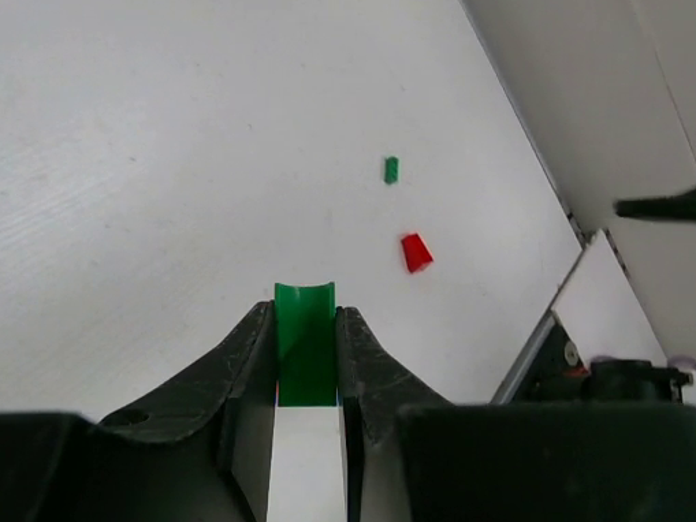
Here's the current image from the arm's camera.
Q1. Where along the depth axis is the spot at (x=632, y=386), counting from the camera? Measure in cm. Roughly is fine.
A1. 49 cm.

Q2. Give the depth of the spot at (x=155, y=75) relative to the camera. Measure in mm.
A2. 368 mm.

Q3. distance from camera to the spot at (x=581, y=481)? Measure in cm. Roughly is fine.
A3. 3 cm.

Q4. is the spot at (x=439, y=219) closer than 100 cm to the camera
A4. Yes.

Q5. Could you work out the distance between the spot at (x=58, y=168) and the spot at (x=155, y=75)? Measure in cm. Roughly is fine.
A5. 10 cm.

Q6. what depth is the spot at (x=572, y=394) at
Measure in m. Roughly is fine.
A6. 0.55 m.

